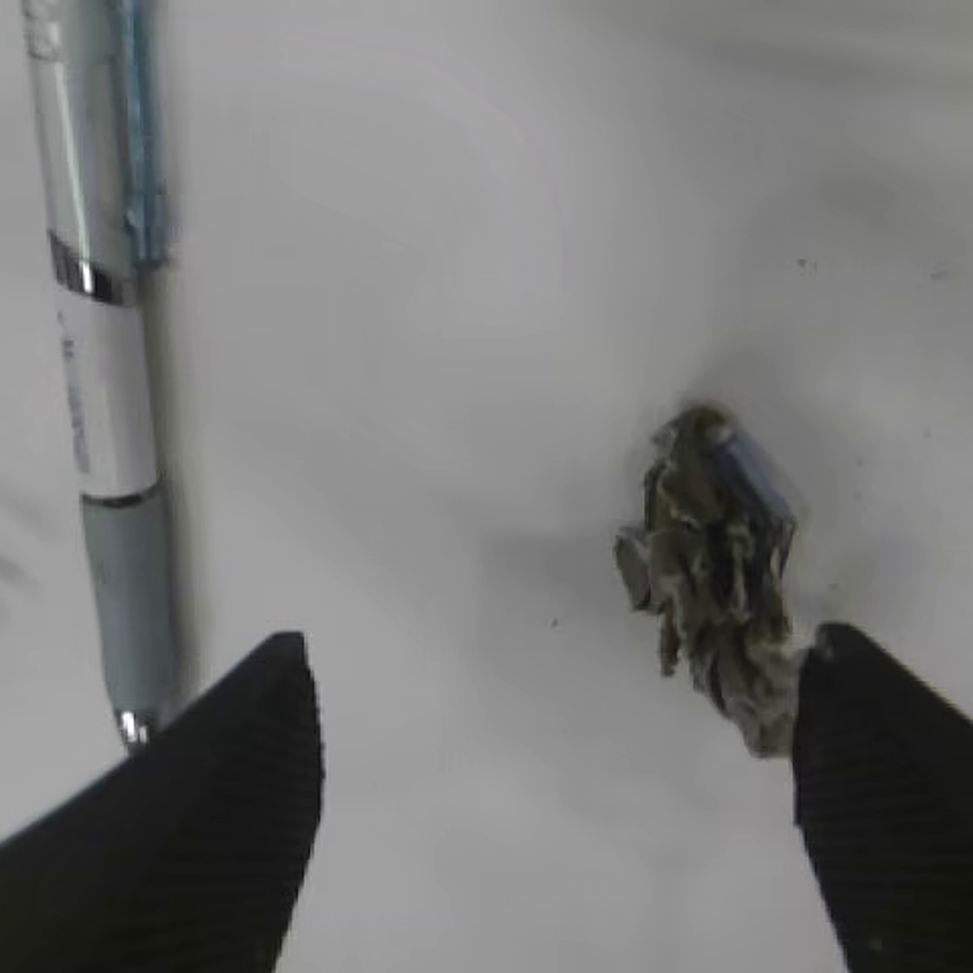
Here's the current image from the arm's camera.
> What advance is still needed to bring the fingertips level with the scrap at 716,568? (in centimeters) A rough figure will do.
2
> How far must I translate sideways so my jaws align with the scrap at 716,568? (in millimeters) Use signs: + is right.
+24
